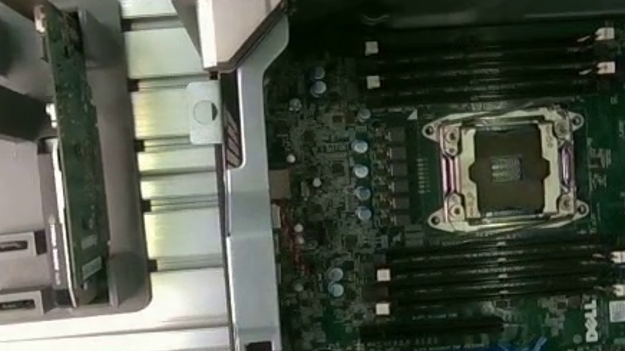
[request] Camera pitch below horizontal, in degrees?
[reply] roughly 86°
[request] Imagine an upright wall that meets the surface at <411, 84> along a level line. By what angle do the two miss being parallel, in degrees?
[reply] roughly 85°
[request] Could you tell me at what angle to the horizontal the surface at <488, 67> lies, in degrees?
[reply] roughly 0°
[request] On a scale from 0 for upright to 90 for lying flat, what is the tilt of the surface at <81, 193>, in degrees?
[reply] roughly 1°
